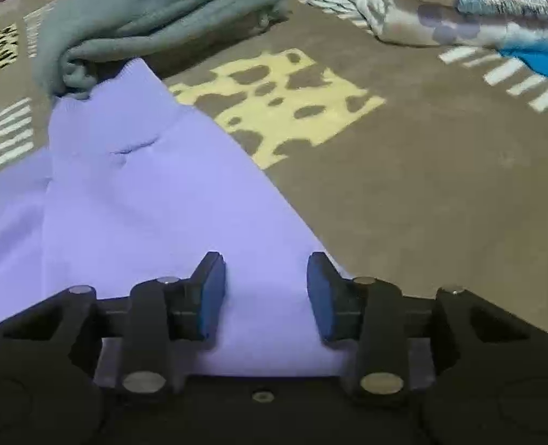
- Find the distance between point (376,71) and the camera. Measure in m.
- The depth is 0.273 metres.
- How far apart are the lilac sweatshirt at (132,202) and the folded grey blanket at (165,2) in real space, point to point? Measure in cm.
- Roughly 20.4 centimetres in a straight line.
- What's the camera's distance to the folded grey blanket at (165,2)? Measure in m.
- Approximately 0.281 metres.
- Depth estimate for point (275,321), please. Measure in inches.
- Somewhere near 5.1 inches.
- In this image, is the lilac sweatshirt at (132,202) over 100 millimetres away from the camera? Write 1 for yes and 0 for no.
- 1
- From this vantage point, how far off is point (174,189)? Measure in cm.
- Looks like 17.1 centimetres.
